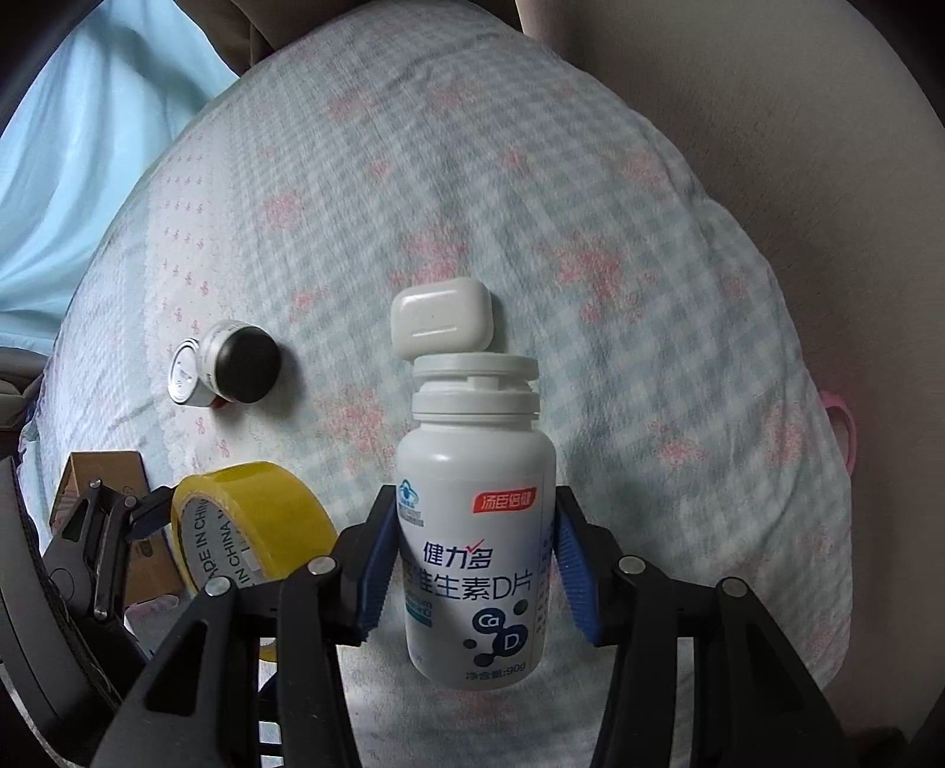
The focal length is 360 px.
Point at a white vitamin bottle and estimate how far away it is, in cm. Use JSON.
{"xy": [476, 532], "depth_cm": 8.1}
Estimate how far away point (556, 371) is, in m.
0.17
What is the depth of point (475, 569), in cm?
8.1
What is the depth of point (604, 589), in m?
0.07
